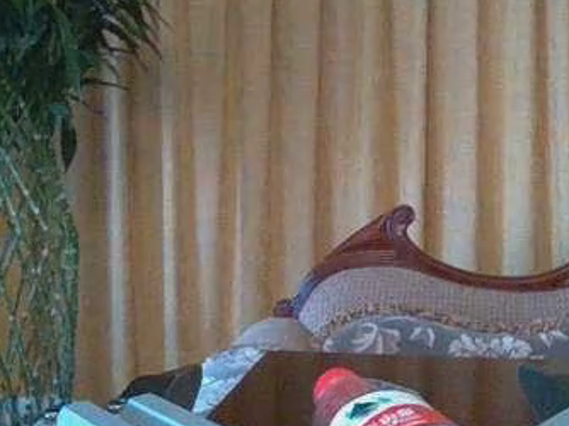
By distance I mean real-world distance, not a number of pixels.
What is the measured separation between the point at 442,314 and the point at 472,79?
38.27 inches

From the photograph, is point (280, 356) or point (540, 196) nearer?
point (280, 356)

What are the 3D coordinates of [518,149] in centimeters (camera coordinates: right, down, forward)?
(78.1, -21.2, 218.4)

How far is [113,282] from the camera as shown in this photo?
244.3 cm

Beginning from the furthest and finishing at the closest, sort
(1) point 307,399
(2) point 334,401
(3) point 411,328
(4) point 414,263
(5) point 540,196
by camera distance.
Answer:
(5) point 540,196, (4) point 414,263, (3) point 411,328, (1) point 307,399, (2) point 334,401

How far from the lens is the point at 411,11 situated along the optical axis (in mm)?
2222

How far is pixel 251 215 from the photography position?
238.2 cm

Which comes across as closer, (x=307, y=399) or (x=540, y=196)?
(x=307, y=399)

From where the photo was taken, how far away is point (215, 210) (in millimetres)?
2402

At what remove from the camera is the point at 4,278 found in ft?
6.03

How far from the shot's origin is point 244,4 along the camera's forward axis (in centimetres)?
233.9

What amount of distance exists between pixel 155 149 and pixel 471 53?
1.14m

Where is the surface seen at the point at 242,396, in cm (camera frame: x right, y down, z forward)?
(-3.2, 14.2, 52.1)

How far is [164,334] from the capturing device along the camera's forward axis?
2421mm

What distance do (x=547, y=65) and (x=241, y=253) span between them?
1.22 meters

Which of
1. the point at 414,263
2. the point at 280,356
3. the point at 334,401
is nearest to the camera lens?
the point at 334,401

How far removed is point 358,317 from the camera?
1.54m

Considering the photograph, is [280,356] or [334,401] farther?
[280,356]

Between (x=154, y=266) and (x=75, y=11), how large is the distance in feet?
3.25

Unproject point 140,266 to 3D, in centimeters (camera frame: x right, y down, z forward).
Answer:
(-51.1, 19.4, 243.8)

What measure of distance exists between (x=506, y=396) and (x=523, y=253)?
1838 mm

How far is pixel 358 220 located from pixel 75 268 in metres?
0.92

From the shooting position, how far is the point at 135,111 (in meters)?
2.43
